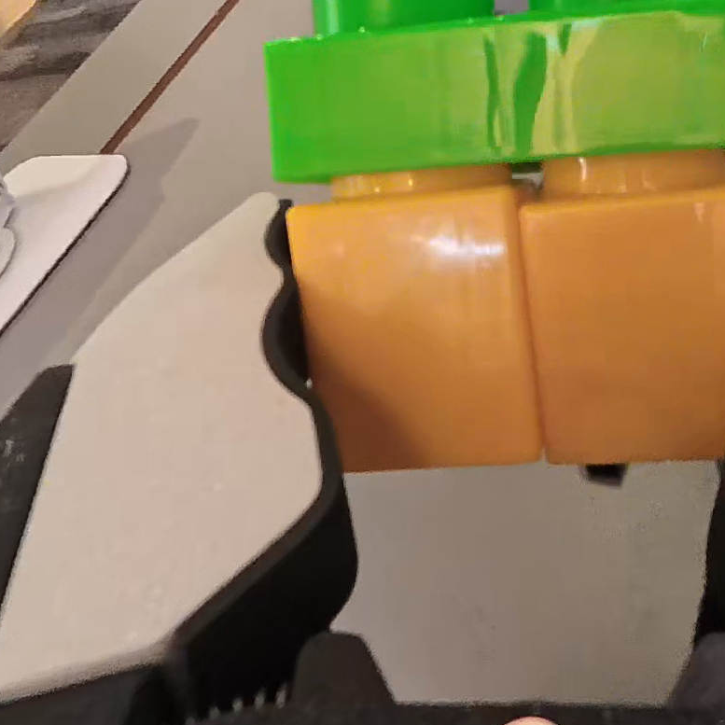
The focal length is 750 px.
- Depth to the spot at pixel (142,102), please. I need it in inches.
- Around 23.9in.
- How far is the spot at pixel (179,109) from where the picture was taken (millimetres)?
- Estimated at 561mm.
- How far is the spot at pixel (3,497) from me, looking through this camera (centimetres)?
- Somewhere near 8.5cm.
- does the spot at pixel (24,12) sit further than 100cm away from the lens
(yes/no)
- No
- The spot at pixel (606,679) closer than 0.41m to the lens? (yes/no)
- Yes
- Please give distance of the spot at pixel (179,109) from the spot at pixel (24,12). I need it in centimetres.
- 11.6cm
